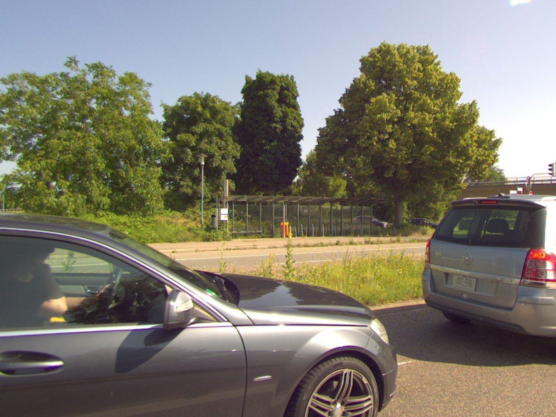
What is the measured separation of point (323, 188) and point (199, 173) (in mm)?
15721

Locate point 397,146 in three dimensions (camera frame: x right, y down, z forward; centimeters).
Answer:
(810, -407, 2717)

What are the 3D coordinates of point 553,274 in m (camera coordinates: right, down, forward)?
(2.65, 0.61, 3.76)

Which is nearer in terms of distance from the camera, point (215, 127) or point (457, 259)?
point (457, 259)

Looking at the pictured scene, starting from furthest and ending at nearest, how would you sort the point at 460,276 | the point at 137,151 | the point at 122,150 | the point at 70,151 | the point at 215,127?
the point at 215,127
the point at 122,150
the point at 137,151
the point at 70,151
the point at 460,276

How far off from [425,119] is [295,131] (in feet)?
37.3

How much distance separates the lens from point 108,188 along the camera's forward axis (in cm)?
2638

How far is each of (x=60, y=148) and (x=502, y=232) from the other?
2523cm

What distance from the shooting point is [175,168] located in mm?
29019

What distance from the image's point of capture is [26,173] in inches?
880

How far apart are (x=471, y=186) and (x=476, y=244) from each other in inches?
2705

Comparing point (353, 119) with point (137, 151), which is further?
point (353, 119)

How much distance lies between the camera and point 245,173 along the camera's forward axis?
135ft

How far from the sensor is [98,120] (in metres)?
25.1

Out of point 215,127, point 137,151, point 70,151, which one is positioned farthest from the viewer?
point 215,127

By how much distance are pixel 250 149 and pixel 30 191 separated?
15.7 meters

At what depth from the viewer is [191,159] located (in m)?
30.0

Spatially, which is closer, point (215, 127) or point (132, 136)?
point (132, 136)

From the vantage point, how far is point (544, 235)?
3.85 m

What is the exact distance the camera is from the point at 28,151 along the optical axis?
79.2 ft

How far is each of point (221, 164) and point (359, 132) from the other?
1006 centimetres

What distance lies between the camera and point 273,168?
1309 inches

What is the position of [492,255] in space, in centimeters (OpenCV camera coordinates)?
(219, 46, 404)
